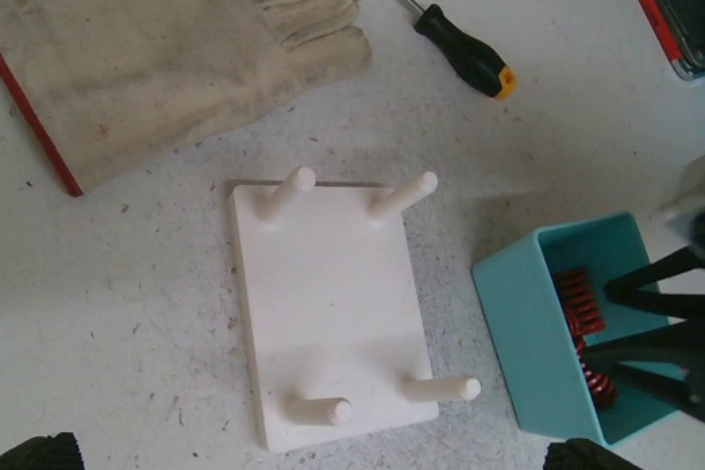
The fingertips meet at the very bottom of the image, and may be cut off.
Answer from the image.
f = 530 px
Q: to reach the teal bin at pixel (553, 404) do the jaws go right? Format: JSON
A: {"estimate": true}
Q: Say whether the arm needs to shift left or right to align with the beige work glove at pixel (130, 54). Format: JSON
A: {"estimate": "left"}
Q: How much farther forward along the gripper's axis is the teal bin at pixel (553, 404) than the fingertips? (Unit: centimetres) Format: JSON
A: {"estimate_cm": 20.0}
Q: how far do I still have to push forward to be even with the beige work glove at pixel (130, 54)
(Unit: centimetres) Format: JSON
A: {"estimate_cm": 26.5}
